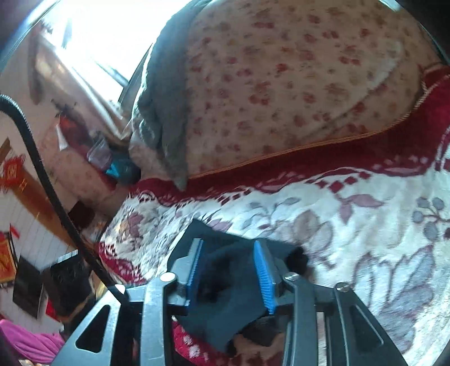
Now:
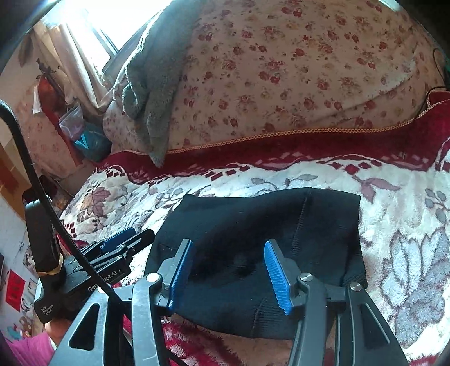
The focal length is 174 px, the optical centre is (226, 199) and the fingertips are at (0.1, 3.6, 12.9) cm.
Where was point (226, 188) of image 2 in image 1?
[230, 213]
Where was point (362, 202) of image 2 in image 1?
[336, 224]
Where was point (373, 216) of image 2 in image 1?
[343, 238]
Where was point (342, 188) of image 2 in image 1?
[322, 210]
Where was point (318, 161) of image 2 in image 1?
[307, 180]
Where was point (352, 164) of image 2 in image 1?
[338, 181]
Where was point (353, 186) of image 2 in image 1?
[332, 206]
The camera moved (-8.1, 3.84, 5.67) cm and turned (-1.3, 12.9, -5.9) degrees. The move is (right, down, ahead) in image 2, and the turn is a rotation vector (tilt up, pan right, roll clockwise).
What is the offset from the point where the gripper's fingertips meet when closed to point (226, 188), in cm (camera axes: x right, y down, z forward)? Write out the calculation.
In image 1: (230, 213)
Lens distortion: small
With the camera's turn undone = (230, 213) rotated by (1.3, -12.9, 5.9) degrees = (189, 208)
Parallax in x = 189 − 226 = -37 px
Pixels from centre = 189 − 226 = -37 px
Depth = (focal length × move right − pixels from centre × move ahead) ÷ parallax = (174 × (-8.1) − (-37) × 5.67) ÷ (-37) = (-1409.4 − (-209.79)) ÷ (-37) = -1199.61 ÷ (-37) = 32.4 cm
Right of the camera = (x − centre x) × depth ÷ focal length = (226 − 226) × 32.4 ÷ 174 = 0.0 cm
Down from the camera = (y − centre y) × depth ÷ focal length = (188 − 199) × 32.4 ÷ 174 = -2.0 cm
Offset = (right, down, depth) − fingertips = (0.0, -2.0, 32.4) − (0.1, 3.6, 12.9) = (-0.1, -5.6, 19.5) cm
Between the fingers? no
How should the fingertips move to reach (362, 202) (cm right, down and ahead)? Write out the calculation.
In image 1: (336, 224)
Lens distortion: too large to triangulate
Depth by eye ≈ 18.0 cm
Right of the camera ≈ 18.2 cm
Down from the camera ≈ 0.3 cm
Offset = (right, down, depth) − fingertips = (18.2, 0.3, 18.0) − (0.1, 3.6, 12.9) = (18.1, -3.3, 5.1) cm
Between the fingers? no
